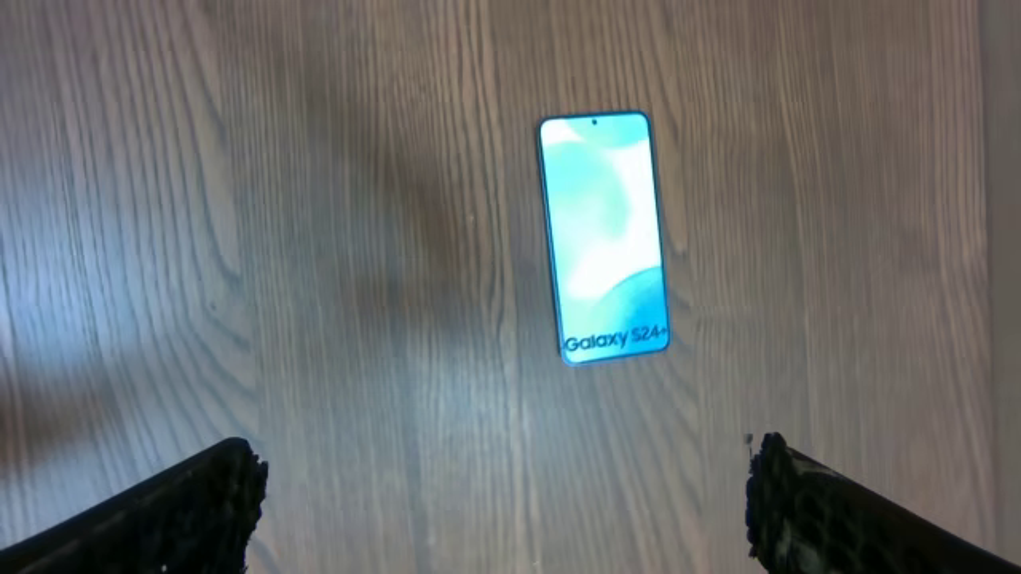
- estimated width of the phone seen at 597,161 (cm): 7.5
